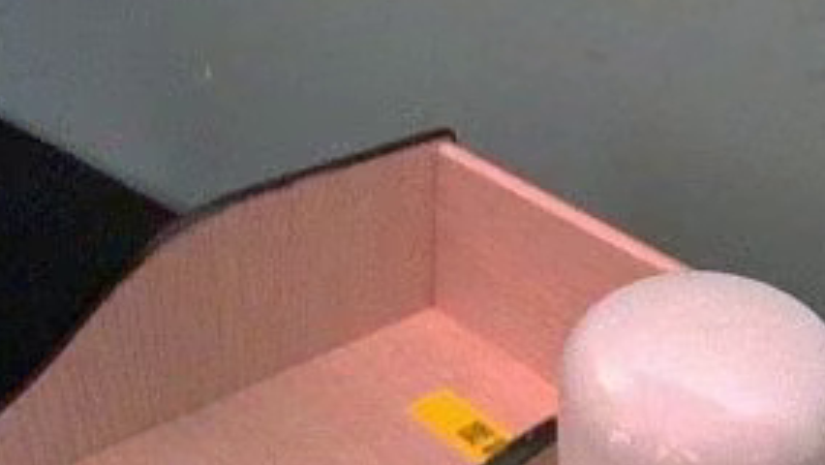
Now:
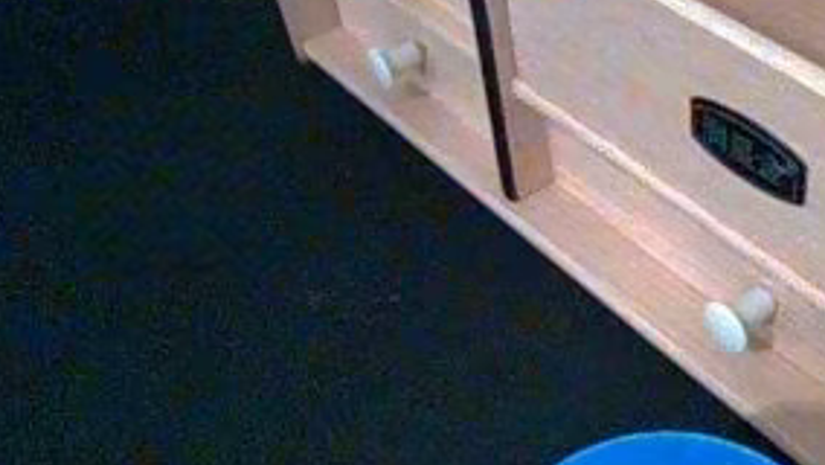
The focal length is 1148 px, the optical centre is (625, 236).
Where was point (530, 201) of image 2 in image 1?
out of view
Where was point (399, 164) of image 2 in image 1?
out of view
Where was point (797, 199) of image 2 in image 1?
out of view
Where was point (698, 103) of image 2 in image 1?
out of view
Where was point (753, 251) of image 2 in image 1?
out of view
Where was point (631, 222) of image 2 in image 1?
out of view
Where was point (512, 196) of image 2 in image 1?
out of view
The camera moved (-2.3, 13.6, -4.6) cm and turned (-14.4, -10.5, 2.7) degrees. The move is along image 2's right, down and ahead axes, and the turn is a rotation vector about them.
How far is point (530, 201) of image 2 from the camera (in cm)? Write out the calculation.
Match in image 1: out of view, so can't triangulate
Estimated depth ≈ 30.1 cm
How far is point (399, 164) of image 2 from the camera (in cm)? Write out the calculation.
Match in image 1: out of view, so can't triangulate
Estimated depth ≈ 32.9 cm
